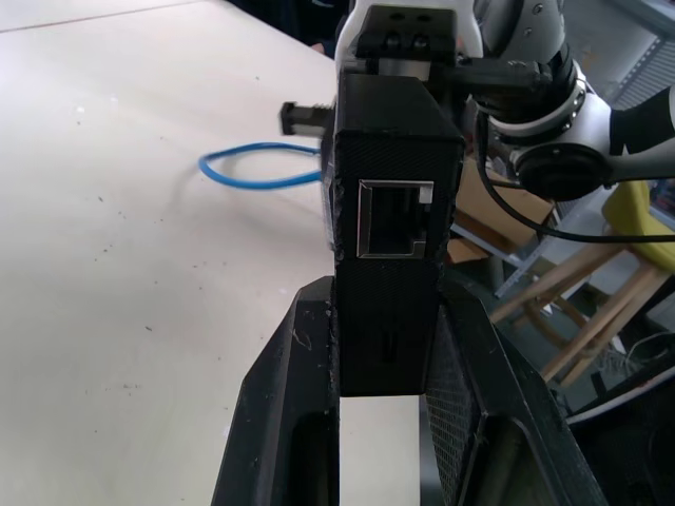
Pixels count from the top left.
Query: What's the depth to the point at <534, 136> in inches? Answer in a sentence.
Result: I'd say 11.1 inches.
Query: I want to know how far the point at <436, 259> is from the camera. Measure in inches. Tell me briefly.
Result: 3.1 inches.
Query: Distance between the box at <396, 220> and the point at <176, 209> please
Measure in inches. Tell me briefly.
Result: About 8.9 inches, straight-line.
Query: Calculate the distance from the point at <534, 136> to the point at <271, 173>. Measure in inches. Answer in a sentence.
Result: I'd say 7.9 inches.
